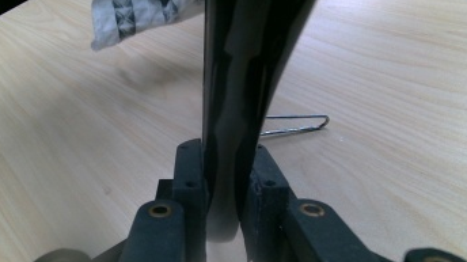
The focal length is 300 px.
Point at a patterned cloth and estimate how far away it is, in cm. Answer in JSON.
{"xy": [129, 11], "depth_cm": 20.8}
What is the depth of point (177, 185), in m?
0.078
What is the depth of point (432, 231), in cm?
14.9
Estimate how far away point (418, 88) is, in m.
0.206
